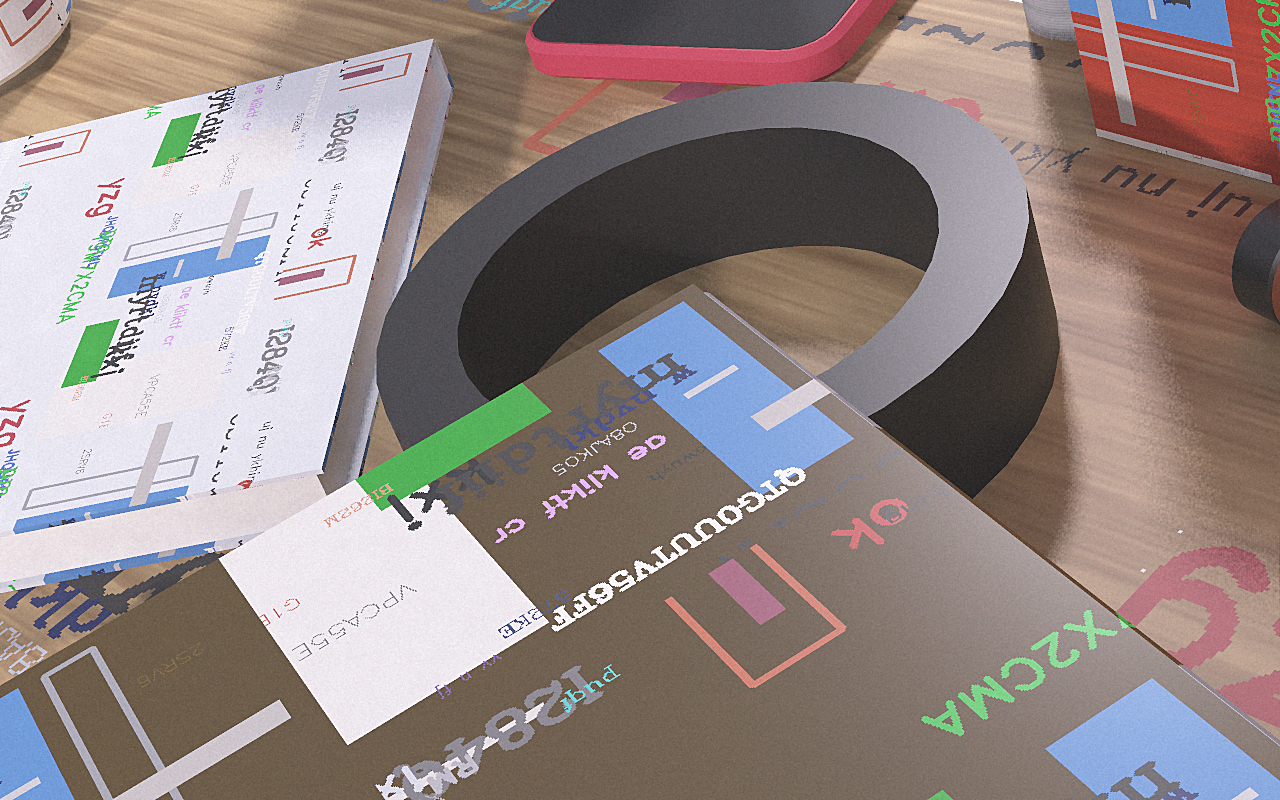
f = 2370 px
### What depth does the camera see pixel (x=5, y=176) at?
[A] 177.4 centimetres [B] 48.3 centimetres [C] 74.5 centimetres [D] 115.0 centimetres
B

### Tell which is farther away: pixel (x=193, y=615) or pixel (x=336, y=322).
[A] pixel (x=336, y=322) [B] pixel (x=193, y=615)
A

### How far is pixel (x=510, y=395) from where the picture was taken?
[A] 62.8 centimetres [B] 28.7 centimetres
B

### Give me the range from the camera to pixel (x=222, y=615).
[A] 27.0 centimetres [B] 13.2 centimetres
A

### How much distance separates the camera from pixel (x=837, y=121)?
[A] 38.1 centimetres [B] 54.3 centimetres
A

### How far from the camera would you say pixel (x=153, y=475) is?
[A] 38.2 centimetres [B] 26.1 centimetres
A

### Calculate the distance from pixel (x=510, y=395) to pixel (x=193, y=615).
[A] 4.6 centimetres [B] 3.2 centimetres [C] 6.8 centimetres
A

